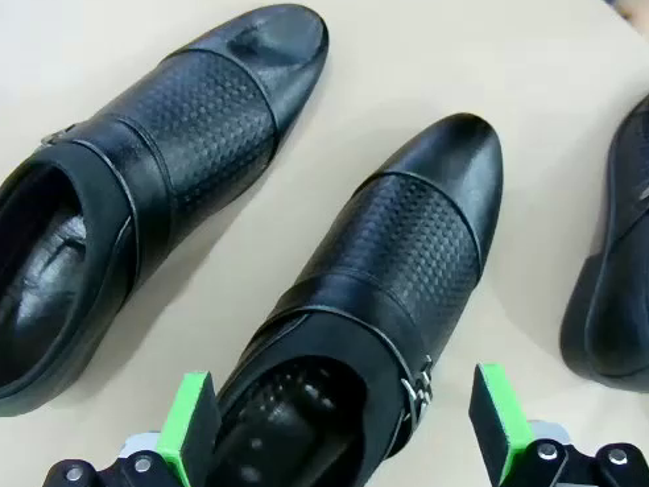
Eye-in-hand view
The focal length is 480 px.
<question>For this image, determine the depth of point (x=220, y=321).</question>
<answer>approx. 0.253 meters</answer>
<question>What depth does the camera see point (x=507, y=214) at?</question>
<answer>approx. 0.282 meters</answer>
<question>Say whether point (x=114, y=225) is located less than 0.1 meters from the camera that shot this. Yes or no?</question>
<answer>no</answer>
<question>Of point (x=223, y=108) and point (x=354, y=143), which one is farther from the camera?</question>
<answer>point (x=354, y=143)</answer>
